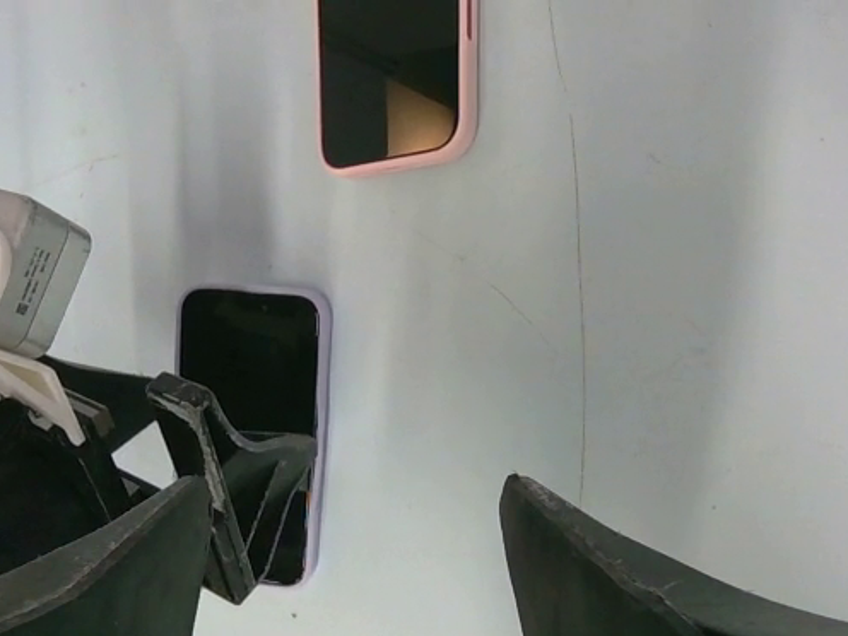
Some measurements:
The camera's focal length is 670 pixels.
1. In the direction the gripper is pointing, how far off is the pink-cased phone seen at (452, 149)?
16.4 cm
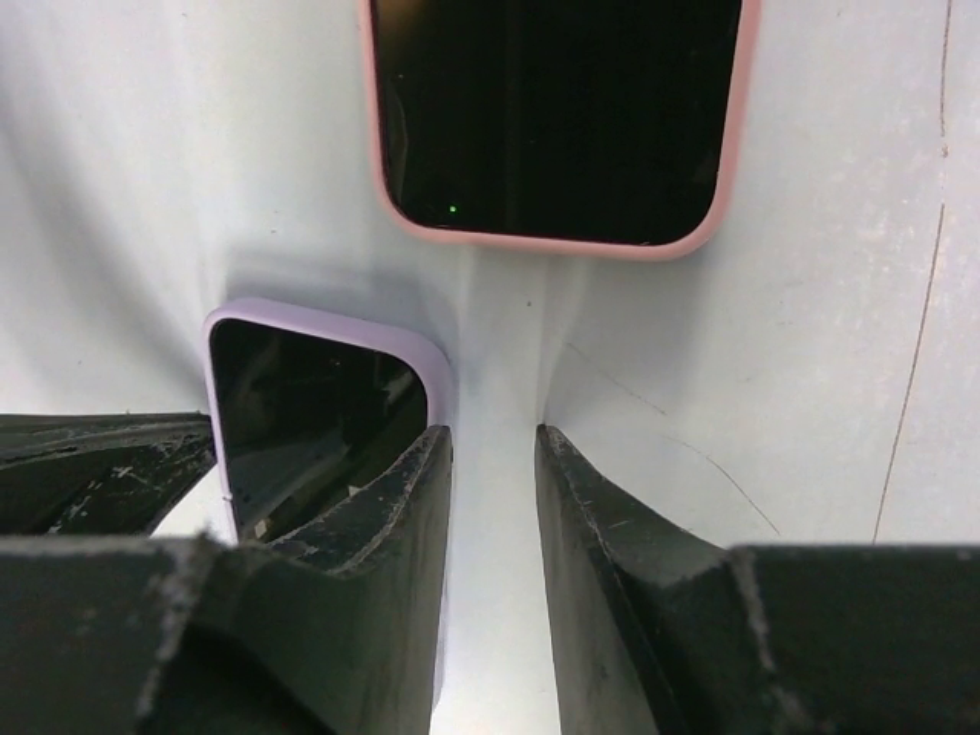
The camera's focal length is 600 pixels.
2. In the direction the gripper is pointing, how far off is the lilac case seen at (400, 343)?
2.1 cm
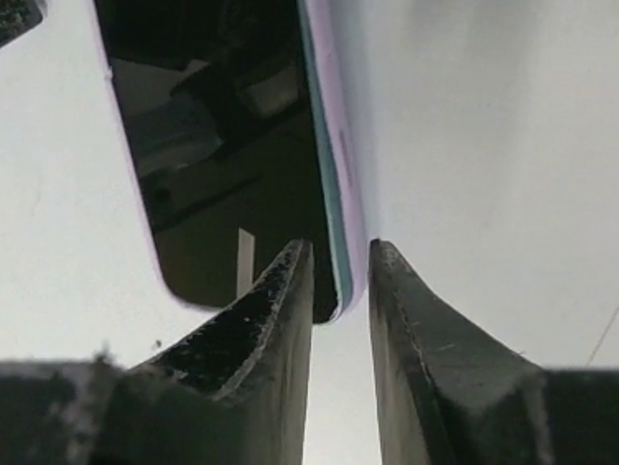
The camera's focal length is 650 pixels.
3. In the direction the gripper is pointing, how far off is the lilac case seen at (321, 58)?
5.9 cm
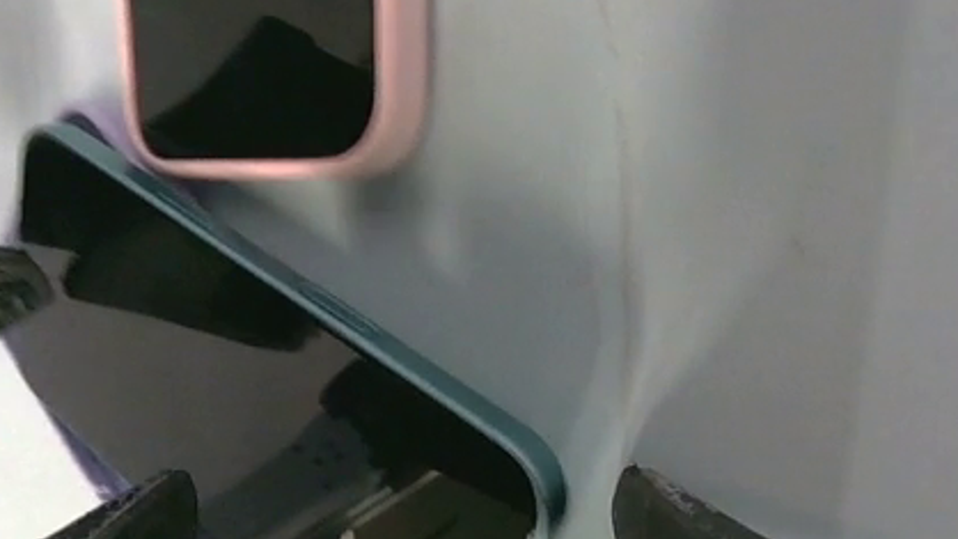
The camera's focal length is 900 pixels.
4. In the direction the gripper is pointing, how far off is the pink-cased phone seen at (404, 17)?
6.1 cm
